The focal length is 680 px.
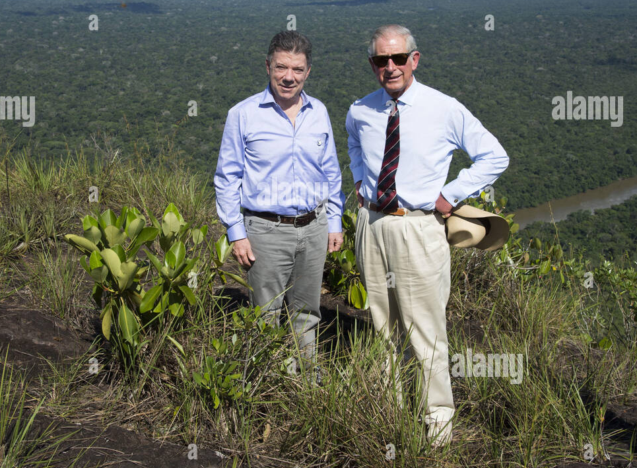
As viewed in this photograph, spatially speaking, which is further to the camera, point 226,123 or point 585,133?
point 585,133

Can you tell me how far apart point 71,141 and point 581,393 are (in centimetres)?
2885

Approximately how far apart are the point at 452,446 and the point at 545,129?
5035 centimetres

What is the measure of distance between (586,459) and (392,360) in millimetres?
813

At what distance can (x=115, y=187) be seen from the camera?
5.09m

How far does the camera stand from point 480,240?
9.64ft

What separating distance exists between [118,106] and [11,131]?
42.3 ft

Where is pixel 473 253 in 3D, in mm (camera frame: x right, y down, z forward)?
(1004, 128, 4427)

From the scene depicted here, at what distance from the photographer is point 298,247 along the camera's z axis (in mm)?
2918

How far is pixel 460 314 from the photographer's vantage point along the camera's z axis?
4.16m

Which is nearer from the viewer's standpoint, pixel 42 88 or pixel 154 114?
pixel 154 114

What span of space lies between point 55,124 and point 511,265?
111 ft

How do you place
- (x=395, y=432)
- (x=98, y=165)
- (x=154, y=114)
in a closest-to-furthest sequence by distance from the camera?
(x=395, y=432) → (x=98, y=165) → (x=154, y=114)

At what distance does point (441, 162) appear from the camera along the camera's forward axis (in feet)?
9.33

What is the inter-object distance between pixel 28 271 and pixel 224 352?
1587 millimetres

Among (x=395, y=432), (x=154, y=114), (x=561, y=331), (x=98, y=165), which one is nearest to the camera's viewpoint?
(x=395, y=432)

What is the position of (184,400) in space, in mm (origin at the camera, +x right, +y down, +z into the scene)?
(-517, 641, 2595)

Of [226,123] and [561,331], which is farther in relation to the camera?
[561,331]

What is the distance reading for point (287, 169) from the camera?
2.87m

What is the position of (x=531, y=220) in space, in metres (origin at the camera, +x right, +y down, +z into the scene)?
(10.43, -0.68, 33.64)

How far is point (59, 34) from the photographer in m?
77.2

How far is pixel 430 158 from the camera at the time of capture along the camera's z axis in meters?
2.79

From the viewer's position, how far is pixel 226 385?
255cm
